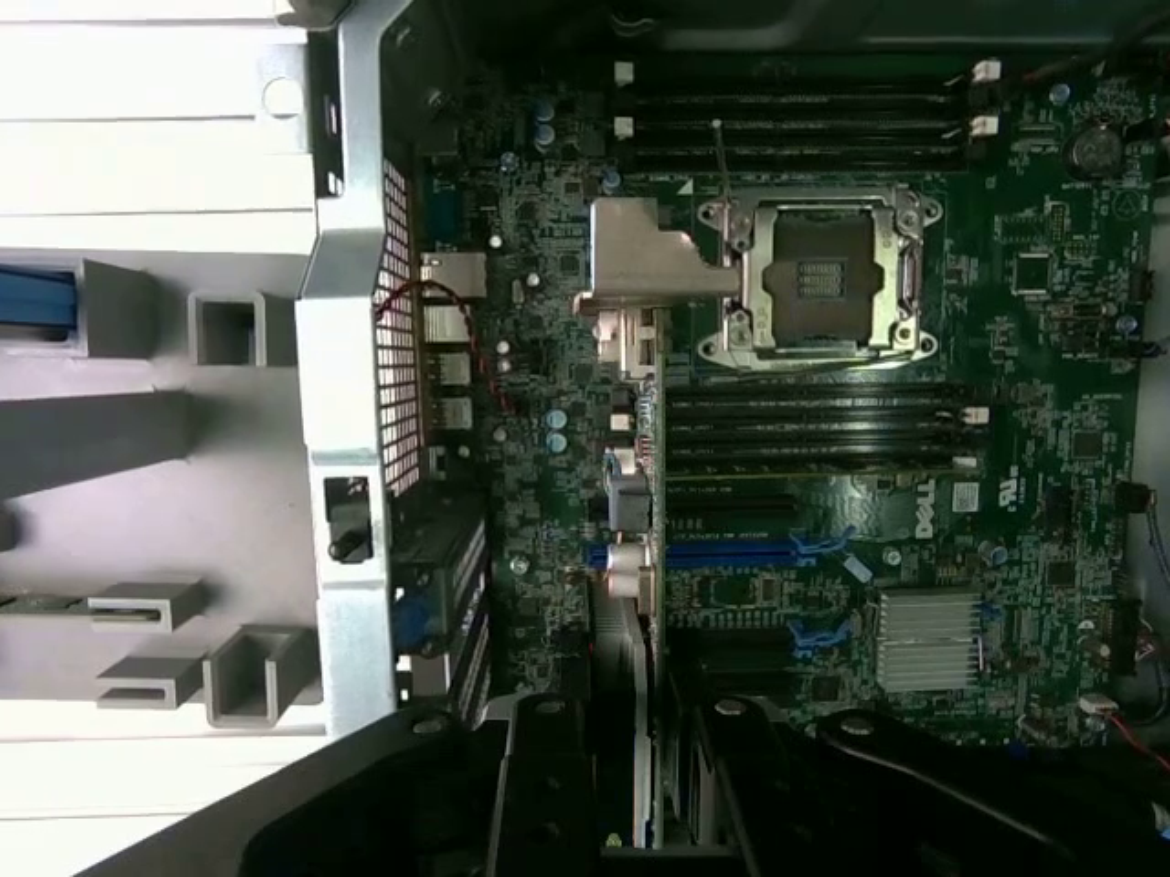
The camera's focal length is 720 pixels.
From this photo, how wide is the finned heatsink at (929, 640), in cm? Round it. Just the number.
4
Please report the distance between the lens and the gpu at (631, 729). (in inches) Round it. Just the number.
5
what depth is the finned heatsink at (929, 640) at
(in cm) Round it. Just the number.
31
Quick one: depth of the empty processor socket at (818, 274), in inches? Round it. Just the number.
12
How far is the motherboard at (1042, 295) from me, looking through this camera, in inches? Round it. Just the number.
12
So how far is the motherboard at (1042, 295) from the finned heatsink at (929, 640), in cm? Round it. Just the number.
16
